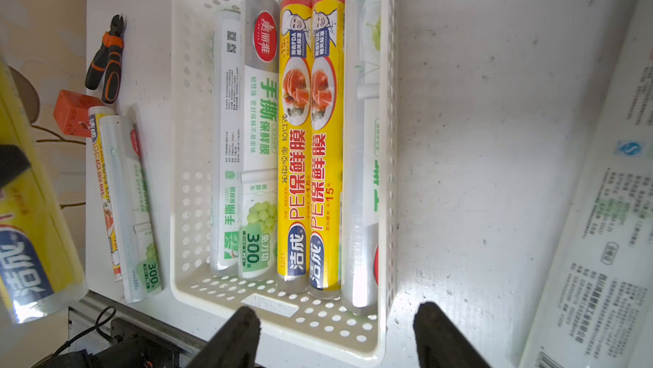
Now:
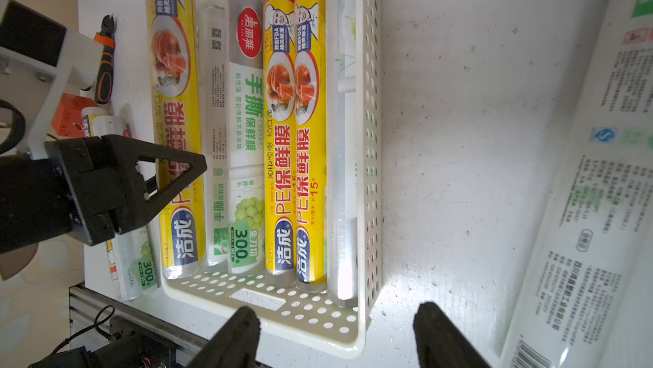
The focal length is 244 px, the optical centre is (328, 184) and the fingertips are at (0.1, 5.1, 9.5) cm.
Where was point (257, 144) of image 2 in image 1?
[271, 148]
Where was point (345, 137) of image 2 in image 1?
[364, 144]
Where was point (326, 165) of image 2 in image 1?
[342, 171]
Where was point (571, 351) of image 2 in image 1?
[595, 364]
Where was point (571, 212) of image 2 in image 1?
[595, 224]
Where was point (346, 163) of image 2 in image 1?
[364, 170]
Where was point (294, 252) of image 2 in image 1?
[307, 257]
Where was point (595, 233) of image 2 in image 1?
[621, 246]
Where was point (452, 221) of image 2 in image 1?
[468, 230]
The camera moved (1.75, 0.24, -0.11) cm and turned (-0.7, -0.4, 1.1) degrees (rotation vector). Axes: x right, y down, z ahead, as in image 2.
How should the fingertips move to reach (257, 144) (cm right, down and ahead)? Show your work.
Same point in image 1: (271, 148)
Lens distortion: small
Corrected for the turn = (271, 148) rotated by (0.7, 0.4, -1.1) degrees = (272, 146)
Disparity in x = 272 - 257 = 15 px
Pixels from centre = 272 - 328 = -56 px
Depth = (focal length * move right - pixels from centre * move ahead) / disparity = (244 * 1.75 - (-56) * (-0.11)) / 15 = (427 - 6.16) / 15 = 420.84 / 15 = 28.1 cm
Right of the camera ~ -8.1 cm
Down from the camera ~ -4.3 cm
Offset = (right, down, depth) - fingertips = (-8.1, -4.3, 28.1) - (0.1, 5.1, 9.5) = (-8.2, -9.4, 18.6) cm
Would closing now pinch that exact spot? no
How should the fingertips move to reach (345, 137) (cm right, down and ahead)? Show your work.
Same point in image 1: (364, 144)
Lens distortion: small
Corrected for the turn = (364, 144) rotated by (0.7, 0.4, -1.1) degrees = (365, 140)
Disparity in x = 365 - 345 = 20 px
Pixels from centre = 365 - 328 = 37 px
Depth = (focal length * move right - pixels from centre * move ahead) / disparity = (244 * 1.75 - 37 * (-0.11)) / 20 = (427 - (-4.07)) / 20 = 431.07 / 20 = 21.6 cm
Right of the camera ~ 1.5 cm
Down from the camera ~ -3.8 cm
Offset = (right, down, depth) - fingertips = (1.5, -3.8, 21.6) - (0.1, 5.1, 9.5) = (1.4, -8.9, 12.1) cm
Would closing now pinch that exact spot? no
